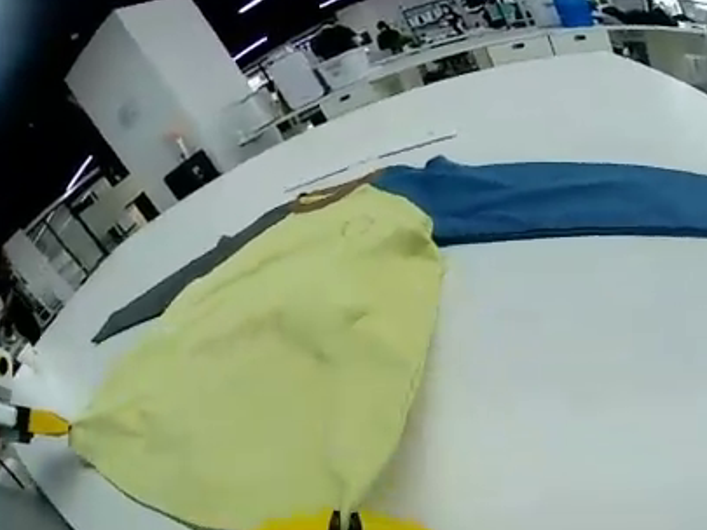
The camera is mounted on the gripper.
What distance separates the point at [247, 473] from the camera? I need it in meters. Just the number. 0.15
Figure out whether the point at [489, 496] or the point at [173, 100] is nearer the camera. point at [489, 496]
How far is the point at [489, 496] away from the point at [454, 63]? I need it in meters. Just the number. 5.09
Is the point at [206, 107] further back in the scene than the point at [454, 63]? No.
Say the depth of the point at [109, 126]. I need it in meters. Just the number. 2.67
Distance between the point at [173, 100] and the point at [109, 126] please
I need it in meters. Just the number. 0.84
